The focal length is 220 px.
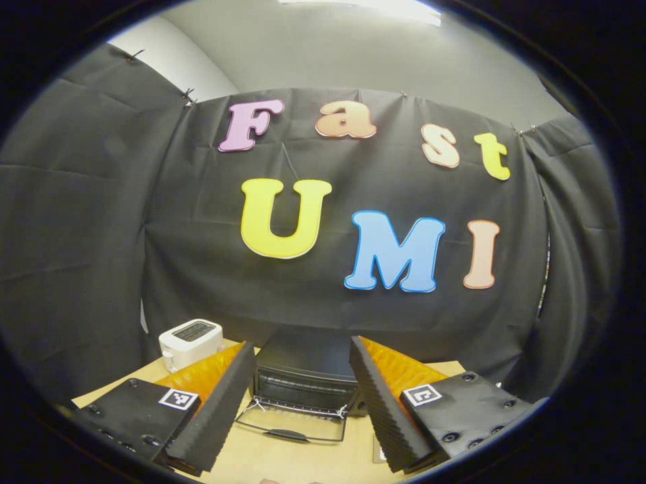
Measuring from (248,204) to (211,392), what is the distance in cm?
80.3

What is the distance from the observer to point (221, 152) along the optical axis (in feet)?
2.703

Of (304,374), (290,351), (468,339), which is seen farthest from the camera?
(468,339)

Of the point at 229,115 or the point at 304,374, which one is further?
the point at 229,115

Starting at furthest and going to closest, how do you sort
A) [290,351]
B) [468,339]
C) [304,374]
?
[468,339] > [290,351] > [304,374]

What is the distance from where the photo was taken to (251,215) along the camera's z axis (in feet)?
2.600

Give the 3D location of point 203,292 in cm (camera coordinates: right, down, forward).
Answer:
(-51.5, 25.0, 81.2)

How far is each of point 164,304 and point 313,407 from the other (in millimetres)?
885

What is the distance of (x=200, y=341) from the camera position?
520 mm

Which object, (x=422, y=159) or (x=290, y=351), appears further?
(x=422, y=159)

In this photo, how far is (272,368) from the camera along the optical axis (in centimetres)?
42.0

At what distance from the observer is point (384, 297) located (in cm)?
75.7

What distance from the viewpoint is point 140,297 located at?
29.60 inches

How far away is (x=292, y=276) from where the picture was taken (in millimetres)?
784

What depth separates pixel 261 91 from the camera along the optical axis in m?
0.823

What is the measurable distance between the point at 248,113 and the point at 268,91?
7.60 inches

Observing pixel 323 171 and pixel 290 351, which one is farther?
pixel 323 171

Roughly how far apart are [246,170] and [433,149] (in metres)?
0.795

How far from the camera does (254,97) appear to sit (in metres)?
0.821

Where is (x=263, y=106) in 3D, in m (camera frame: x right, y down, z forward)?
(-0.258, -0.738, 0.810)

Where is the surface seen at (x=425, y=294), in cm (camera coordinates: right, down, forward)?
(39.9, 22.2, 74.1)

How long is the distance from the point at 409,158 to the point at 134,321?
150.6 centimetres

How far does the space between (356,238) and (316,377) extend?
1.744 ft
